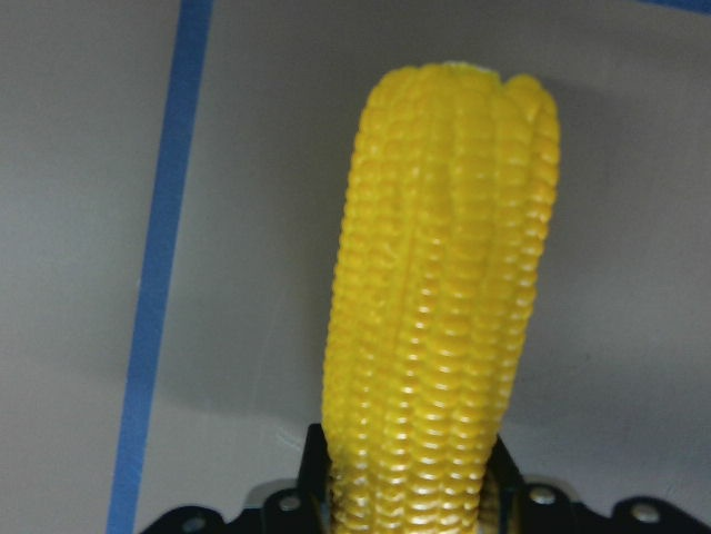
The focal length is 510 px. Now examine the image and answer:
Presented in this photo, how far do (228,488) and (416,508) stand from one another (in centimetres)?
8.2

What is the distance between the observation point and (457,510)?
126mm

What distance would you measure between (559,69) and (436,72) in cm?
5.8

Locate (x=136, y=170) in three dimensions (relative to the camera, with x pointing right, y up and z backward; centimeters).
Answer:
(-7.2, 3.0, -16.4)

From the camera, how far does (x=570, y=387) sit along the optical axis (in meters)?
0.16

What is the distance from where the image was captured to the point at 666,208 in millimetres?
154

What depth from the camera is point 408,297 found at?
0.11 metres

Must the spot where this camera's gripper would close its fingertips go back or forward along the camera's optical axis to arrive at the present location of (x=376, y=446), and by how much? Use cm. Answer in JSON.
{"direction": "back", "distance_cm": 3.9}

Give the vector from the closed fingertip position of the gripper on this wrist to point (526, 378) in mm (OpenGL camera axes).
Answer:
(41, 23, -3)

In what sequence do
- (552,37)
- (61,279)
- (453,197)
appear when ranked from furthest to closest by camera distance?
(61,279), (552,37), (453,197)

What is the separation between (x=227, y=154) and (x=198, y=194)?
16mm

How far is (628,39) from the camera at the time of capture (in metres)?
0.15

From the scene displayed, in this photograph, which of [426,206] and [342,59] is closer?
[426,206]

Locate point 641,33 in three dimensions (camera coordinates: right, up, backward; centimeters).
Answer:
(8.1, 6.7, -14.8)

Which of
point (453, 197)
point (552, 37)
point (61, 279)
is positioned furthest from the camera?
point (61, 279)

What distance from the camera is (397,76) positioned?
0.12 m

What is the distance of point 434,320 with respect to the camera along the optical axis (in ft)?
0.37

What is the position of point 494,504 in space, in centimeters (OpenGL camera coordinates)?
(3.3, -5.8, -12.4)

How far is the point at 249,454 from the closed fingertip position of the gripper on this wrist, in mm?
52

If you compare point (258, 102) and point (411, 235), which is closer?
point (411, 235)

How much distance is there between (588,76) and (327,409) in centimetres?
12.1

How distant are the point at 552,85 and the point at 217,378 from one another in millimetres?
140

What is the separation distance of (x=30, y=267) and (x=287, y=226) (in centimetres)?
8.8

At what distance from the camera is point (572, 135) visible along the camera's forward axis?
153mm

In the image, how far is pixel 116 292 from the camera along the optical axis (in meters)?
0.17

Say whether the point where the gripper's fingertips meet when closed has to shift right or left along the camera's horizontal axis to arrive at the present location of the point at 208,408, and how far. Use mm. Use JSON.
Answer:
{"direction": "left", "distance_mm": 63}

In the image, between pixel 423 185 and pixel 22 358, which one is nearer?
pixel 423 185
